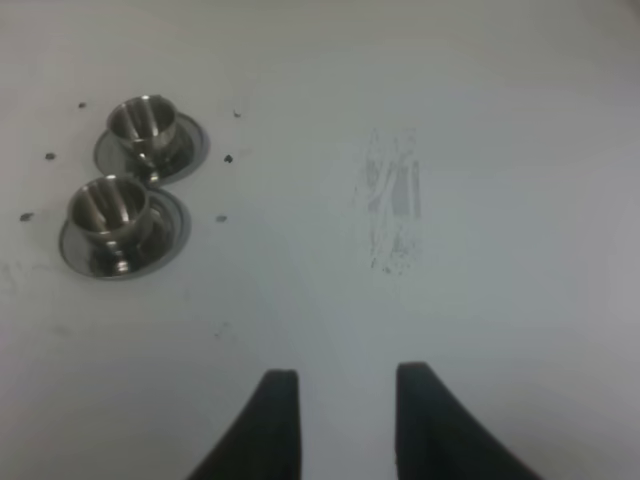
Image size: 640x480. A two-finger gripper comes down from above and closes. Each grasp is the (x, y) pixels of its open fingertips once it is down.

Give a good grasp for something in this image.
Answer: [[52, 243], [173, 224]]

